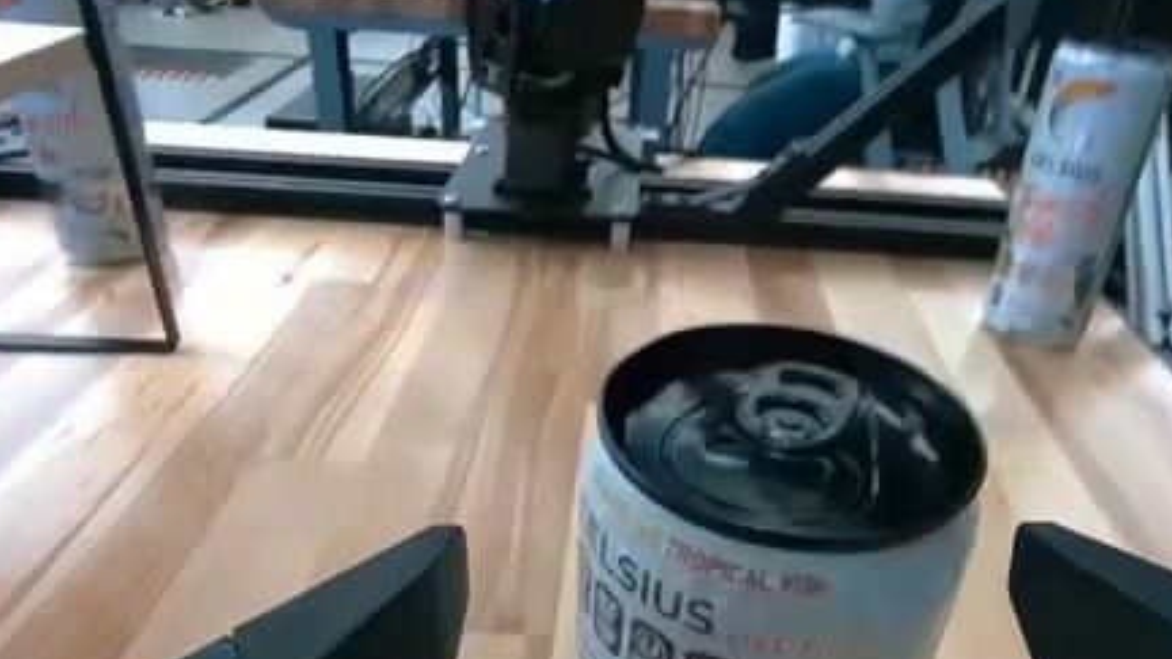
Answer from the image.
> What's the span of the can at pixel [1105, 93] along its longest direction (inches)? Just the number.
5.9
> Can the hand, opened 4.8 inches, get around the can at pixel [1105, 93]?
Yes
